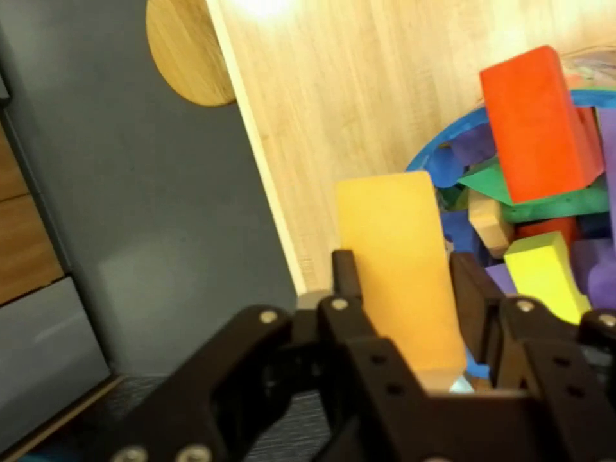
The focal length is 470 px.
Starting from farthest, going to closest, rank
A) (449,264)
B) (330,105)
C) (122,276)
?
(122,276) > (330,105) > (449,264)

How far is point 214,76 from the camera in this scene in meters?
1.054

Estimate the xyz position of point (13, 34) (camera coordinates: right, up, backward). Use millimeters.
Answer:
(-1357, 904, -2212)

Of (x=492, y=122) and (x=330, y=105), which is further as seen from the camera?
(x=330, y=105)

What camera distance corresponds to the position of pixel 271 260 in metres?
1.933

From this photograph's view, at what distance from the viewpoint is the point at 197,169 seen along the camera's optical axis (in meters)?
1.968

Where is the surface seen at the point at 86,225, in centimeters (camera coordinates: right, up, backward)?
(-109.9, 2.7, -237.6)

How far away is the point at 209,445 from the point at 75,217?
2.587 m

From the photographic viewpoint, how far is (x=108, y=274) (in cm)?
241.7

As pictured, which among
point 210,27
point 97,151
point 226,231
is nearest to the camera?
point 210,27

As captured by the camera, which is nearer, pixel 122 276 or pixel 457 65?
pixel 457 65

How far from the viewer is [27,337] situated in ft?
7.154

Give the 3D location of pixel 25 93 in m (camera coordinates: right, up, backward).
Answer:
(-1.349, 0.658, -2.292)

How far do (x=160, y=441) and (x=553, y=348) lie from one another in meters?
0.079

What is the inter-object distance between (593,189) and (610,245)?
0.045 m

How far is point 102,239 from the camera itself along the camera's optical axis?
7.741 ft

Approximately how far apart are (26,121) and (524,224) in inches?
100.31

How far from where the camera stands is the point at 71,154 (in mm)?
2281

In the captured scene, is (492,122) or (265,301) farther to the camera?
(265,301)

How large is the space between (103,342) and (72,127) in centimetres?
115.4

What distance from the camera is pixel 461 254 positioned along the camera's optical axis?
162 mm

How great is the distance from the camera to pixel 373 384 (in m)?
0.087

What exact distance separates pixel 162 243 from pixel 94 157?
1.686 ft
